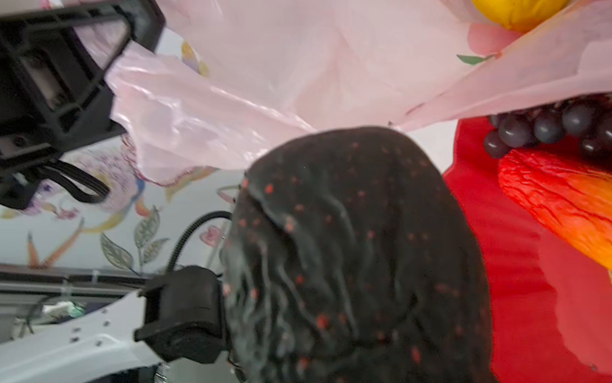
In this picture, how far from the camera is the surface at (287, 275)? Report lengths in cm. 6.8 cm.
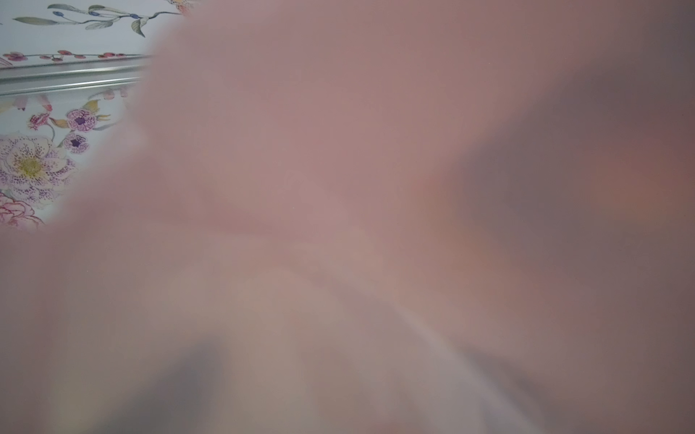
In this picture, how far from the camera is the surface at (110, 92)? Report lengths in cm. 46.0 cm.
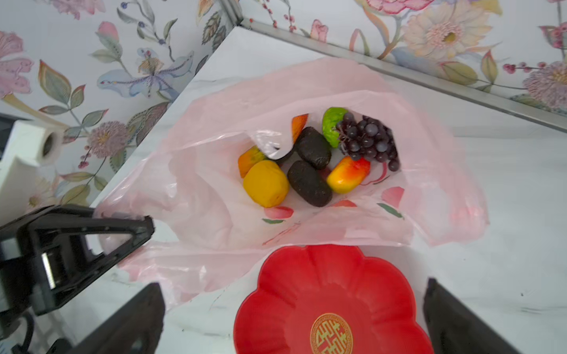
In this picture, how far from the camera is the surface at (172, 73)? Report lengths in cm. 67.0 cm.
